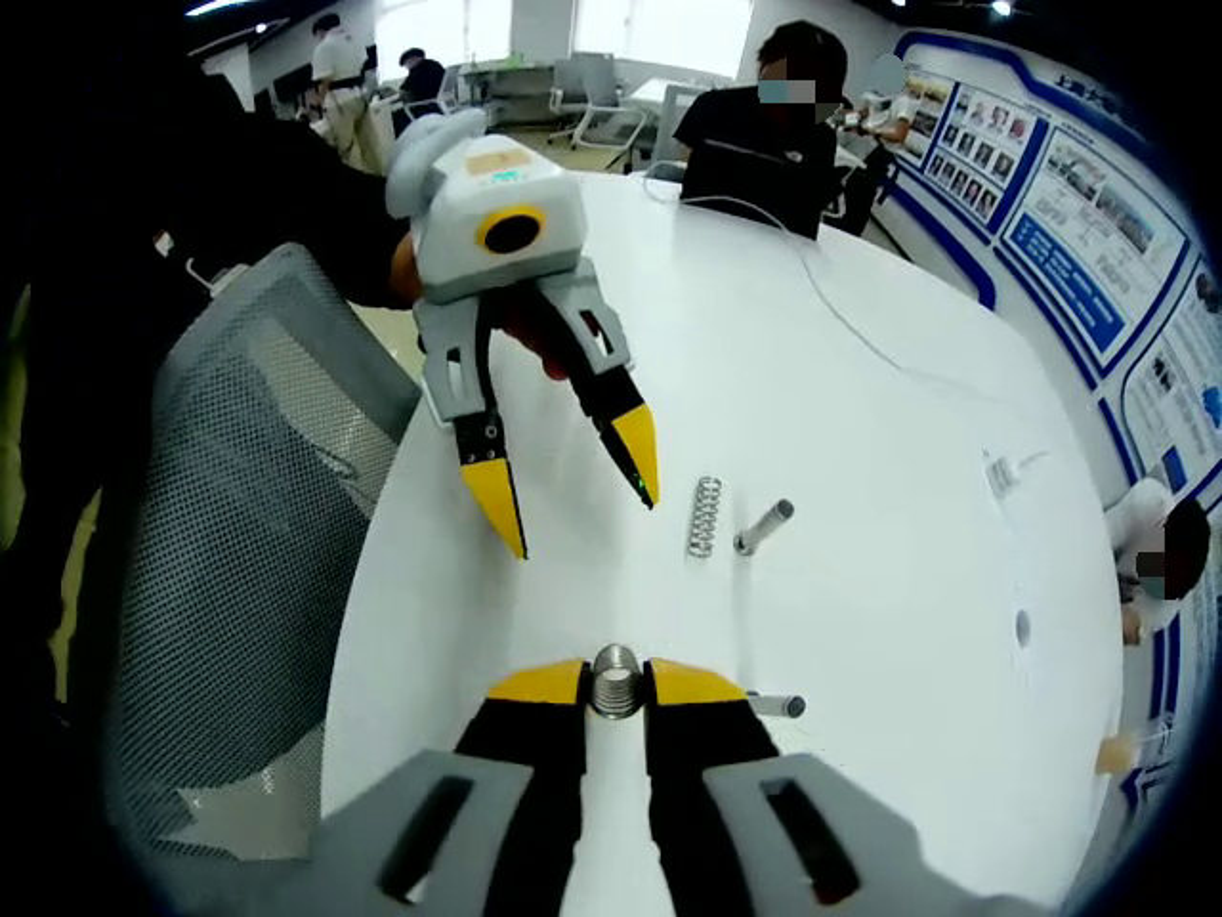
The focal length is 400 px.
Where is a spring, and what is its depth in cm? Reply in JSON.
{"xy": [701, 533], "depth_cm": 24.6}
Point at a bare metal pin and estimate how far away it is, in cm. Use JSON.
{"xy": [749, 539], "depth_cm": 23.5}
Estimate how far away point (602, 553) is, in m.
0.239
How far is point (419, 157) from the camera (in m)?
0.103
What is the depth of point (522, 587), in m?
0.224
